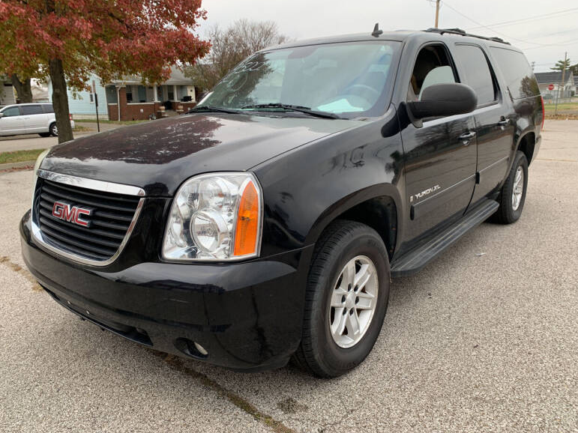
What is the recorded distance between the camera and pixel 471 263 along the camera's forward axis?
13.2 feet

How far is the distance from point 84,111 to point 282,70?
35437 mm

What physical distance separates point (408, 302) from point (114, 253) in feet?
6.98

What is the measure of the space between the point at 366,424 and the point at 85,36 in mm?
9367

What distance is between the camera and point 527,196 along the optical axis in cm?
643

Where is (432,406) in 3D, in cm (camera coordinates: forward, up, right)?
(216, -89, 67)

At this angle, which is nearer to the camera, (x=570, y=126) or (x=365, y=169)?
(x=365, y=169)

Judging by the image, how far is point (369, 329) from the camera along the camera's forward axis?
99.5 inches

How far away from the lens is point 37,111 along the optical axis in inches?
805

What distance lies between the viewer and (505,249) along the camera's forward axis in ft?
14.3

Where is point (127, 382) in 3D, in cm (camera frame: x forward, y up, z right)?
(240, -87, -85)

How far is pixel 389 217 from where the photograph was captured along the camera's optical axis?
8.73 feet

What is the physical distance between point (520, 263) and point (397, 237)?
1.85 metres

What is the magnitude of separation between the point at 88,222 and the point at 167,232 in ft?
1.50

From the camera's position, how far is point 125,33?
1026cm

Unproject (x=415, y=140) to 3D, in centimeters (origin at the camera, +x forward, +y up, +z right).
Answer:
(284, 47, 78)

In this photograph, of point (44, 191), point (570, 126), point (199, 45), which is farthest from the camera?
point (570, 126)

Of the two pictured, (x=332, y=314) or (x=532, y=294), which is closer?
(x=332, y=314)

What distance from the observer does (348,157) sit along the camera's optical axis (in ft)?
7.55

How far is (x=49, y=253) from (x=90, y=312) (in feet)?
1.33

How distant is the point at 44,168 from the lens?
2486 mm

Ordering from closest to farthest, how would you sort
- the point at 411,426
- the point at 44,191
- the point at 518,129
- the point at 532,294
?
the point at 411,426, the point at 44,191, the point at 532,294, the point at 518,129

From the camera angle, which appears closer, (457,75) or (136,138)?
(136,138)
